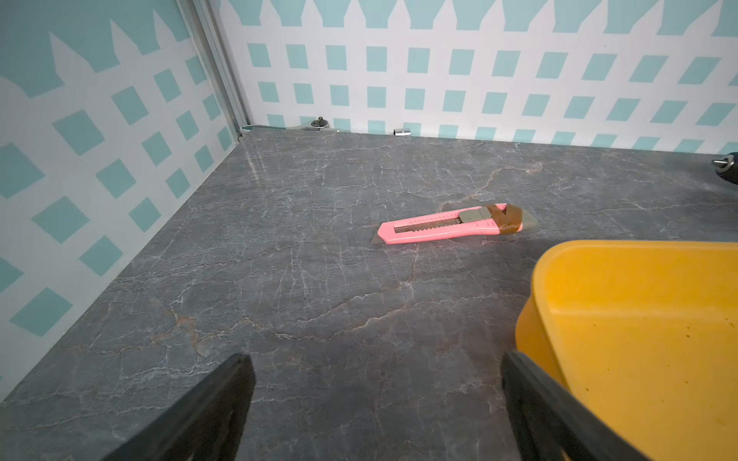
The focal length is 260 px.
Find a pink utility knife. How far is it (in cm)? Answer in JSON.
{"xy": [498, 218], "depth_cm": 25.7}
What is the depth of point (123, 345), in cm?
19.4
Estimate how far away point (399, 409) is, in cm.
16.4
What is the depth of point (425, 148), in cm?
37.6
